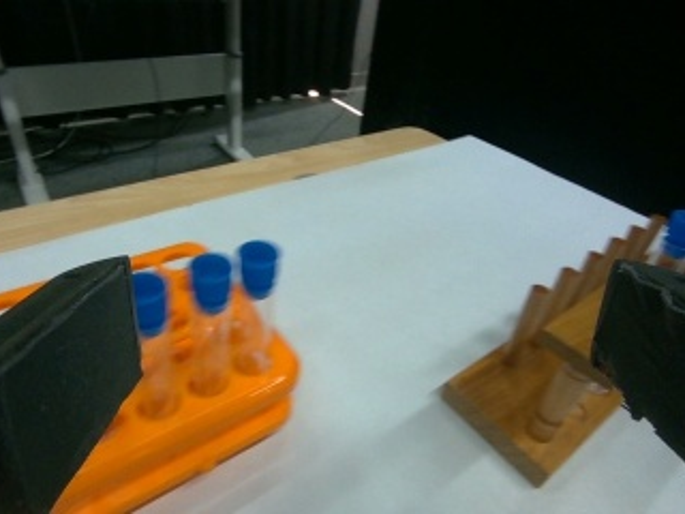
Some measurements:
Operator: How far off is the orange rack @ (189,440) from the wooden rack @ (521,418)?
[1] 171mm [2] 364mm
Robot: [1]
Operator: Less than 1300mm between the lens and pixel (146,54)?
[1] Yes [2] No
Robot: [2]
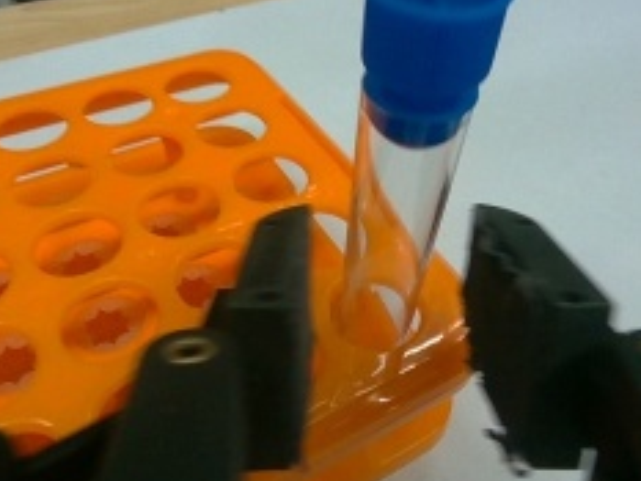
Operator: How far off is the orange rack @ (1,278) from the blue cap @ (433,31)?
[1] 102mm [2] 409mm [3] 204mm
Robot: [1]
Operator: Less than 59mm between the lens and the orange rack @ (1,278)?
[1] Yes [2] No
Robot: [2]
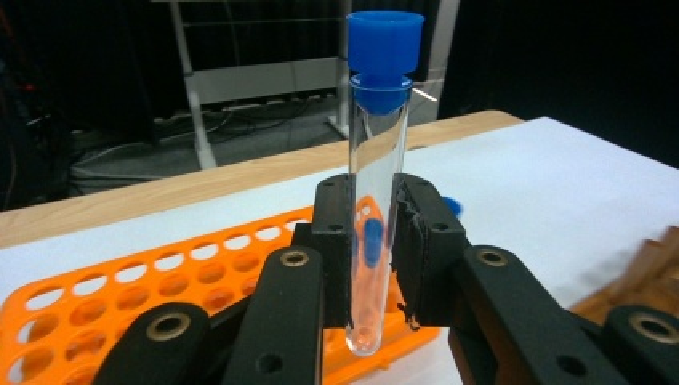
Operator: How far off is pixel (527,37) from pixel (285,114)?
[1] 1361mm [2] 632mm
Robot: [1]
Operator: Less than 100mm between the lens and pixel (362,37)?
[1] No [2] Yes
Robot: [2]
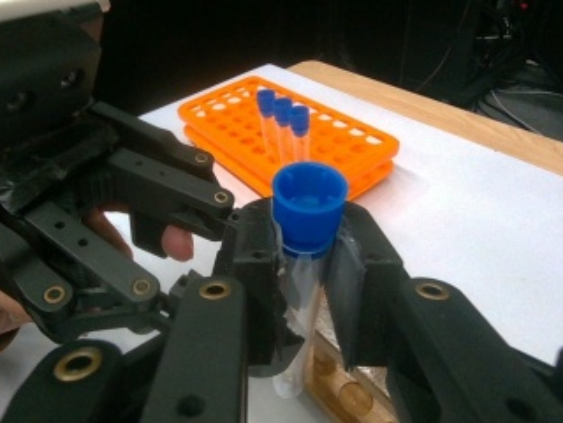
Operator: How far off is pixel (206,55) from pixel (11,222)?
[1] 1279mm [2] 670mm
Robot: [1]
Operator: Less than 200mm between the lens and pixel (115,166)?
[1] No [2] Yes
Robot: [2]
